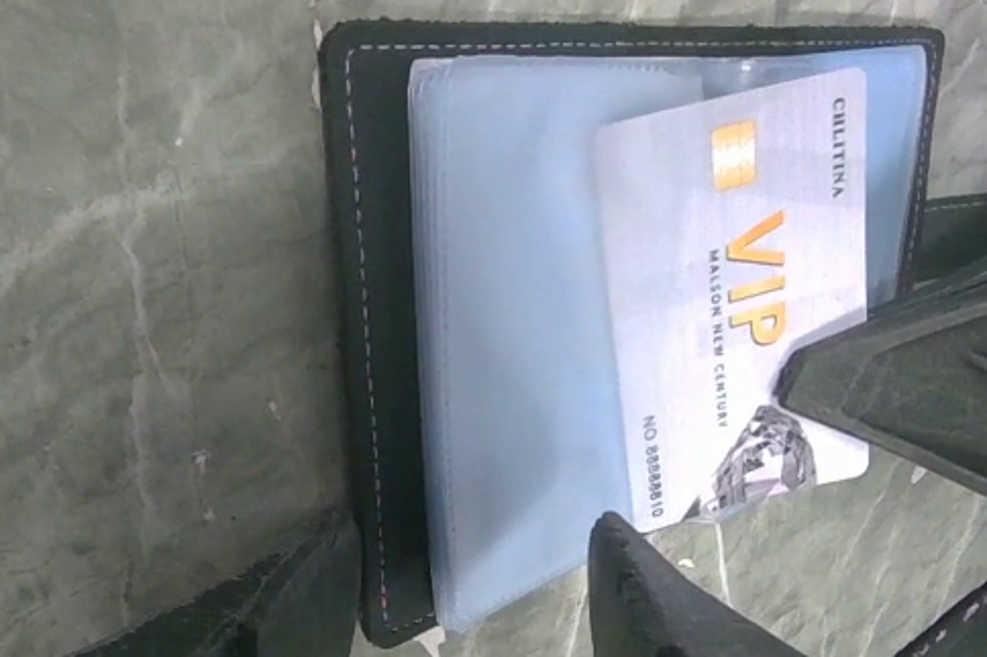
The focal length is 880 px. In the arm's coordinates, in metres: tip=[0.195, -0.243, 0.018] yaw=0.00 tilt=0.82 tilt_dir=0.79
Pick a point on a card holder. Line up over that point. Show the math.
Card holder: at (372, 47)
Going straight down, the gripper lands at: (451, 511)
Offset right in the image ≈ -0.009 m
Offset up in the image ≈ 0.074 m
Image right, in the arm's axes = (cos(yaw), sin(yaw)) = (cos(0.00), sin(0.00)) = (1.000, 0.000)
Image up, in the arm's axes = (-sin(yaw), cos(yaw)) = (0.000, 1.000)
Move = offset right * image right + offset up * image up = -0.009 * (1.000, 0.000) + 0.074 * (0.000, 1.000) = (-0.009, 0.074) m
Target = tip + move = (0.195, -0.243) + (-0.009, 0.074) = (0.186, -0.169) m
Distance to move = sqrt((-0.009)^2 + 0.074^2) = 0.075 m
Lined up before moving (within 0.02 m)? 0.075 >= 0.02, so no
